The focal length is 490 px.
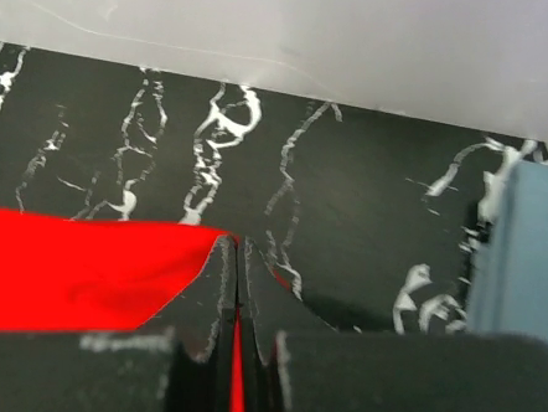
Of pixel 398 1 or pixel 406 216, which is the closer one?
pixel 398 1

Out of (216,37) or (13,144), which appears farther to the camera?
(13,144)

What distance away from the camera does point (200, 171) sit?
9.33 inches

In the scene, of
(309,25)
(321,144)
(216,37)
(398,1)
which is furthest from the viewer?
(321,144)

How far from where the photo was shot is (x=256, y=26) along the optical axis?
0.200 m

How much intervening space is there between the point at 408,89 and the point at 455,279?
8.5 centimetres

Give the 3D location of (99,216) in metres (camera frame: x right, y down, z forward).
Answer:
(-0.085, 0.005, 0.233)

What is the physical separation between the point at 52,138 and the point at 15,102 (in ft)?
0.113

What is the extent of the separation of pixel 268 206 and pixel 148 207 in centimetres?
5.9

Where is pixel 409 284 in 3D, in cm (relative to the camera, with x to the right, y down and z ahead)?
(5.8, 3.4, 21.5)

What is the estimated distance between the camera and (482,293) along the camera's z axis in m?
0.200

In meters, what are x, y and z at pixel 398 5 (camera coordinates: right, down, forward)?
(0.043, -0.070, 0.169)

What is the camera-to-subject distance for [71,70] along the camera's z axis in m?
0.260

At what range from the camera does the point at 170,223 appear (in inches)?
9.03

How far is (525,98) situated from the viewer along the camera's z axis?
0.203 m

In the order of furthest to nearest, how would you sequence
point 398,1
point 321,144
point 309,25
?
point 321,144 → point 309,25 → point 398,1

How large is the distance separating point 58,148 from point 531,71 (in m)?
0.219

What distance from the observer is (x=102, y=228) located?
0.754ft

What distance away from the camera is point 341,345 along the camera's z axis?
0.114 ft

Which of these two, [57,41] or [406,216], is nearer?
[406,216]

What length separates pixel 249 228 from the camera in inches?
8.93

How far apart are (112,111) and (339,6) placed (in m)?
0.134

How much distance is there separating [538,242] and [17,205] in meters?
0.234
